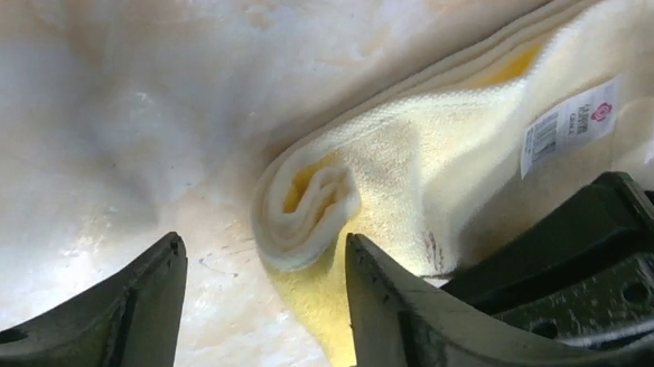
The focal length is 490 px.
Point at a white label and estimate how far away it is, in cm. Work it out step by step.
Location: (571, 116)
Opposite edges: (522, 150), (618, 100)
Apparent span = √((618 - 522)² + (150 - 100)²) = 108 px
Physical span ≈ 4.8 cm
Distance from the camera = focal length × physical span / apparent span = 490 × 4.8 / 108 = 21.8 cm
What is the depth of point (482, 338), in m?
0.07
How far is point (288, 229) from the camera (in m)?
0.15
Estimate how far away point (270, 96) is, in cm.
14.5
